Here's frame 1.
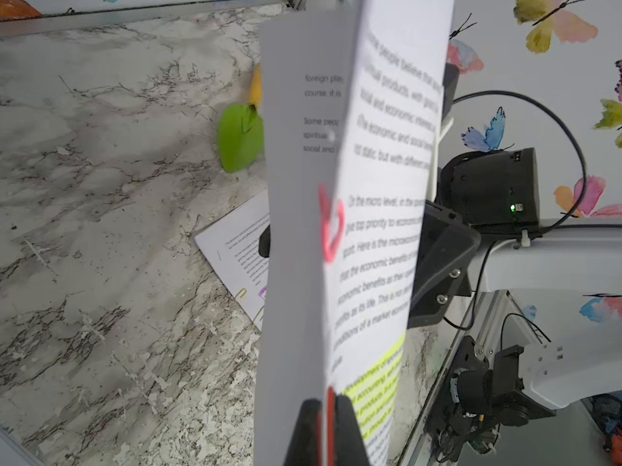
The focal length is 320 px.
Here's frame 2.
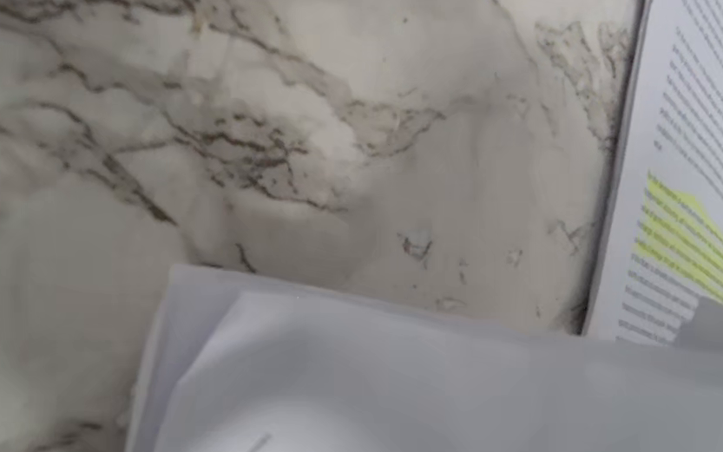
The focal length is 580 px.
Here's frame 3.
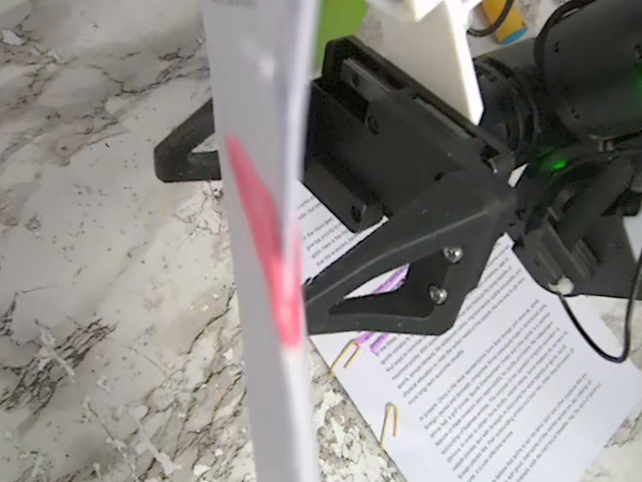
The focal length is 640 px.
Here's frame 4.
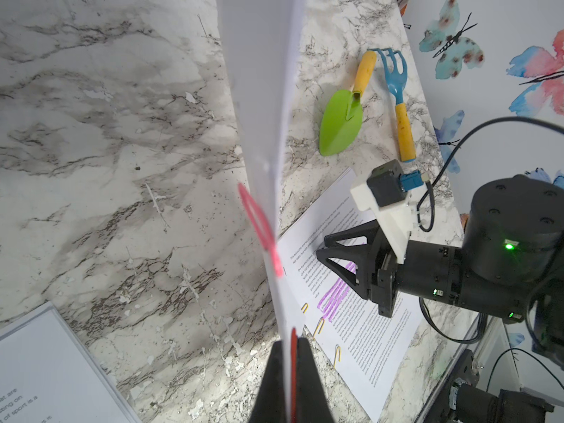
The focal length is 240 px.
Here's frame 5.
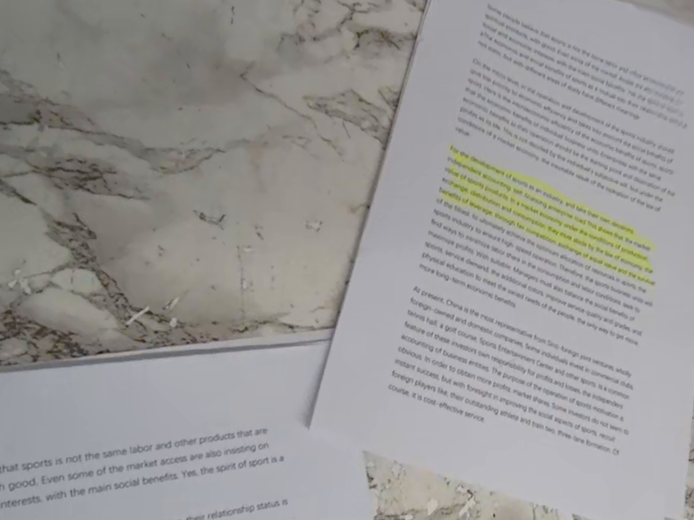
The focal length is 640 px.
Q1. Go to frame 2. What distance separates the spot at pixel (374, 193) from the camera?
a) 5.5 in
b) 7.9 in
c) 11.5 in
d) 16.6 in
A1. a)

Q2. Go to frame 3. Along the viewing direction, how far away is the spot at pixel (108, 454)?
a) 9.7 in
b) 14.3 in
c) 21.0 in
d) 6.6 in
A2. b)

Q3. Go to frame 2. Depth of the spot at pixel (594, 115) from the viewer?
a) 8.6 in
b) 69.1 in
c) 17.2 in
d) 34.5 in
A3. a)

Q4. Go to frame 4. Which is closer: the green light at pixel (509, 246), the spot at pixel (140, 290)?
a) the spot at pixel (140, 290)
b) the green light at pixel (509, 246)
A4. b)

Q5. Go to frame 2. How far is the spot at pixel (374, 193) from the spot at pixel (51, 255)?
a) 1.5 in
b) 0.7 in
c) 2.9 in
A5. c)

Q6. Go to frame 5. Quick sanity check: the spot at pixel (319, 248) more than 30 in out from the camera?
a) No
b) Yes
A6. a)

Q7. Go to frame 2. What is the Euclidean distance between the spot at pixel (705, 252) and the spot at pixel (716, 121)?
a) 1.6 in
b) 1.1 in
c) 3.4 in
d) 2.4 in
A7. d)

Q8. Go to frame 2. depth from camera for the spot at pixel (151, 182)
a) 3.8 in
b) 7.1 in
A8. a)

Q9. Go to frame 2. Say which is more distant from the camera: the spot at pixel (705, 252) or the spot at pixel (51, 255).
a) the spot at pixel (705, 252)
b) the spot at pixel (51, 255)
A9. a)

